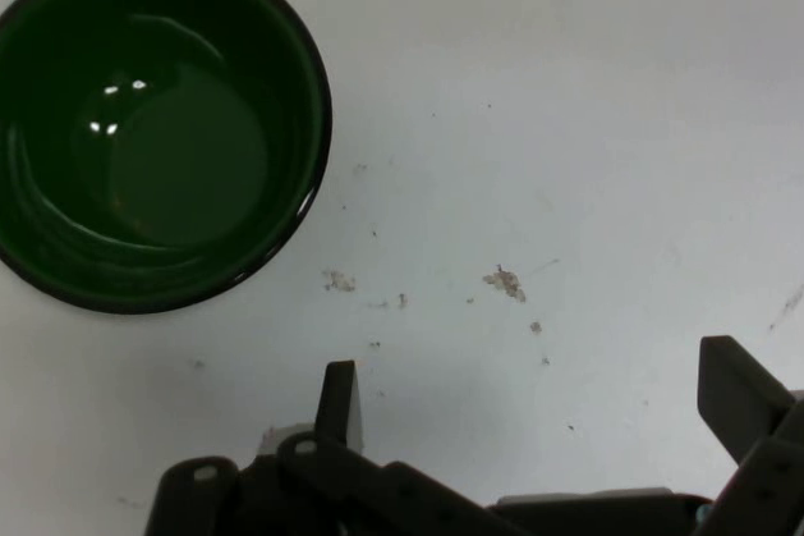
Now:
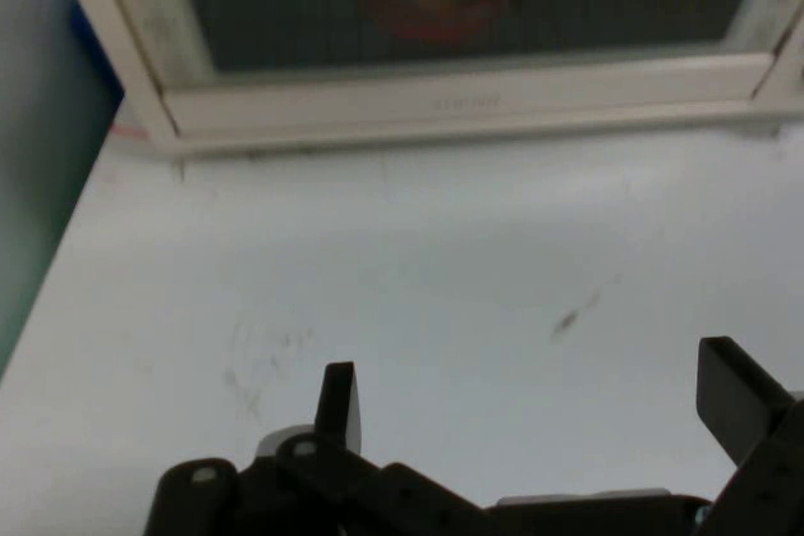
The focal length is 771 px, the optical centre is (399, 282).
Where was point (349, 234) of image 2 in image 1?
out of view
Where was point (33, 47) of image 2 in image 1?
out of view
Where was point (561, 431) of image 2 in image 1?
out of view
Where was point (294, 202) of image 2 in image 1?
out of view
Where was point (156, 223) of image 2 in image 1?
out of view
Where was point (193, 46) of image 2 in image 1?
out of view
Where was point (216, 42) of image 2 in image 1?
out of view
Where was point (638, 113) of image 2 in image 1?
out of view
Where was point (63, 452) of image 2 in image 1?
out of view
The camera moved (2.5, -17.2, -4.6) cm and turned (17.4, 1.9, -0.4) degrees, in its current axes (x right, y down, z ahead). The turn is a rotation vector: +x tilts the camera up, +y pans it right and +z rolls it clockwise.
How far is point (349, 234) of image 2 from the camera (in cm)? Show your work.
In image 1: out of view, so can't triangulate
Depth by eye ≈ 54.1 cm
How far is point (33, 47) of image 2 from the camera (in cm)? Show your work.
In image 1: out of view, so can't triangulate
Depth by eye ≈ 54.8 cm
